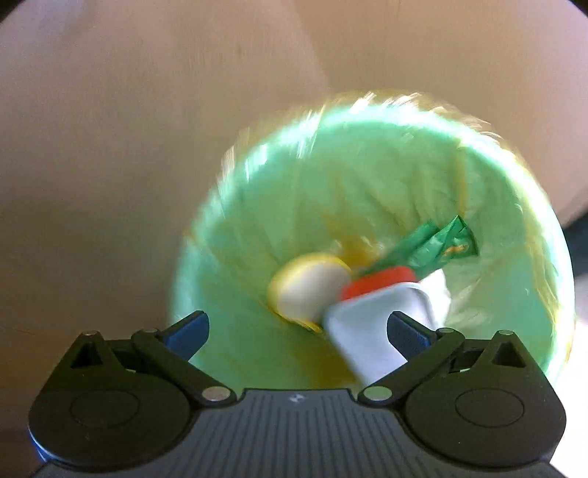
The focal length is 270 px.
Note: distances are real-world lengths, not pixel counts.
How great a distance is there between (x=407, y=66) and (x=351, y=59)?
0.199ft

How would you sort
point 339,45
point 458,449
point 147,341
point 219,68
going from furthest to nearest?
point 339,45
point 219,68
point 147,341
point 458,449

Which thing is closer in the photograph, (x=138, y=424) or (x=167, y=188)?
(x=138, y=424)

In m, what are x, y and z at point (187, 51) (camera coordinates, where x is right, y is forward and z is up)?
(-0.075, 0.142, 0.134)

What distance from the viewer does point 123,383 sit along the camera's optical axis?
0.173 ft

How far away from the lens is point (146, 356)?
0.070 meters

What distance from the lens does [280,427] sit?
0.158 feet

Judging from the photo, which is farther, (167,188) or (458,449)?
(167,188)

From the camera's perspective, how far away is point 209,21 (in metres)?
0.137

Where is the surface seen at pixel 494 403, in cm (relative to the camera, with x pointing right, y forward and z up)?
(4.7, 4.4, -3.7)

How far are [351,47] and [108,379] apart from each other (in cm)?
28.9

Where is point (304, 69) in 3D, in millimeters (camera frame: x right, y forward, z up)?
(6, 208, 158)

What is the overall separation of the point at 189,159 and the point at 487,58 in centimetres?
31.1

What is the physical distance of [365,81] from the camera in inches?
8.79

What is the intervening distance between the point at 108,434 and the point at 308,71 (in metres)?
0.266

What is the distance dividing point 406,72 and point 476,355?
0.862 feet

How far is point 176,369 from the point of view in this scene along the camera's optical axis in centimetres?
6.5

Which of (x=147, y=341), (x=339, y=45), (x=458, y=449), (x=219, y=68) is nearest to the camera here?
(x=458, y=449)

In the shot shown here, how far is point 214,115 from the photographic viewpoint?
0.599 feet

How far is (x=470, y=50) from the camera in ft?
0.618

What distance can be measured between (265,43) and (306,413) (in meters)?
0.242

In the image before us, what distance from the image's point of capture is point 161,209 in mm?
177

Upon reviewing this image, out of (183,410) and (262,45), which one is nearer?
(183,410)
